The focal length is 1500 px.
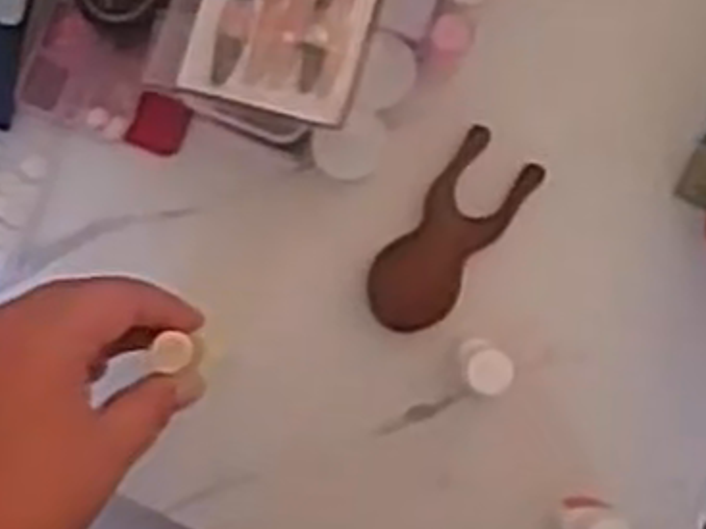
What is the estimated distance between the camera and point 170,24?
1.879 ft

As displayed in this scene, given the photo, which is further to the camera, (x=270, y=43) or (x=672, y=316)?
(x=672, y=316)

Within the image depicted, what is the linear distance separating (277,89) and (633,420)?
0.681 ft

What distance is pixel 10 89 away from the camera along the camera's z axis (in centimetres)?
62.8

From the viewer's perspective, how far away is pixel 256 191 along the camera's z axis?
64.3 cm

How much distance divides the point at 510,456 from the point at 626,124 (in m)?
0.148

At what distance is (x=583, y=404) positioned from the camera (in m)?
0.637

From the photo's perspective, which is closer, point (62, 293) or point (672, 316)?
point (62, 293)

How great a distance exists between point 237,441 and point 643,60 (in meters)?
0.236

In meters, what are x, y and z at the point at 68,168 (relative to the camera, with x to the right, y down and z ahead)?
(-0.122, -0.041, 0.635)

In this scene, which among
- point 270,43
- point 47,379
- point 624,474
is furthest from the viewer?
point 624,474

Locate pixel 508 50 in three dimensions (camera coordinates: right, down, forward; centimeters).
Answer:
(6.6, -9.1, 64.2)

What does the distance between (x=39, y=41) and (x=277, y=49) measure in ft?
0.402

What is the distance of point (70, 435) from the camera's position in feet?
1.687

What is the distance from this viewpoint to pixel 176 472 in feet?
2.096

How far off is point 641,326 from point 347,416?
0.129m

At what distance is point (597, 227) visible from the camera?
64.1 cm

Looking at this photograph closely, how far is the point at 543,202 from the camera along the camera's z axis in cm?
64.2

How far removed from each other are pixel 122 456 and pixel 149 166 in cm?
15.7

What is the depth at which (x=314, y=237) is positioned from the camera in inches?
25.25

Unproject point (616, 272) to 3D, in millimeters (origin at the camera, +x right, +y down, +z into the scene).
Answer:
(110, 3, 640)

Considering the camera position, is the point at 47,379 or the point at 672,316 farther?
the point at 672,316

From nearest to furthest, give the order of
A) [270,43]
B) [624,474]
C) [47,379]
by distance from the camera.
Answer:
1. [47,379]
2. [270,43]
3. [624,474]
